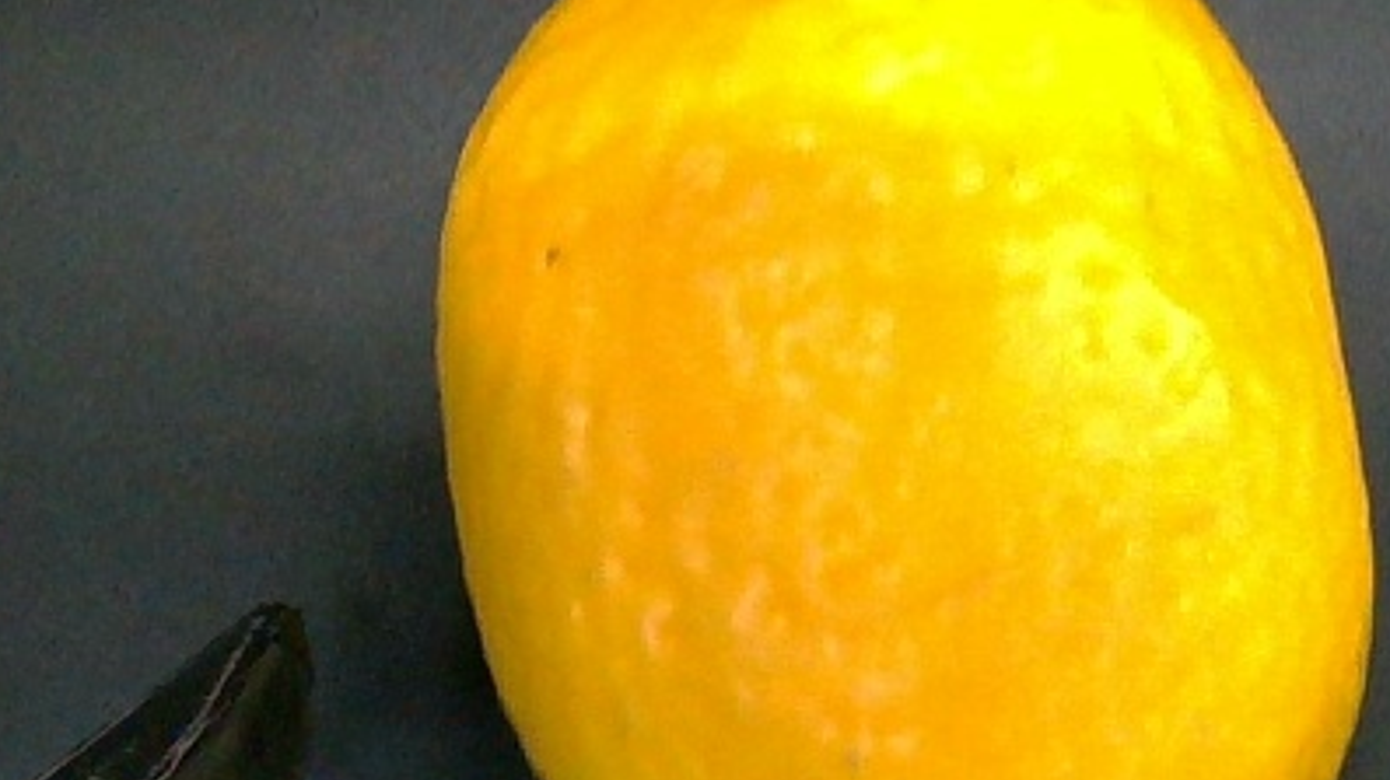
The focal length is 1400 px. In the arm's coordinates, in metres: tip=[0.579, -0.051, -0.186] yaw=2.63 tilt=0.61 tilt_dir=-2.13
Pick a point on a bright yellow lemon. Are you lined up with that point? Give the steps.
Bright yellow lemon: pixel (905, 477)
Spot straight below the gripper: (848, 661)
Offset right in the image ≈ -0.001 m
Offset up in the image ≈ 0.013 m
Image right, in the arm's axes = (cos(yaw), sin(yaw)) = (cos(2.63), sin(2.63)) = (-0.872, 0.490)
Image up, in the arm's axes = (-sin(yaw), cos(yaw)) = (-0.490, -0.872)
Move = offset right * image right + offset up * image up = -0.001 * (-0.872, 0.490) + 0.013 * (-0.490, -0.872) = (-0.005, -0.012) m
Goal = tip + move = (0.579, -0.051) + (-0.005, -0.012) = (0.574, -0.063) m
Distance to move = sqrt((-0.005)^2 + (-0.012)^2) = 0.013 m
Lined up (within 0.02 m)? 0.013 < 0.02, so yes
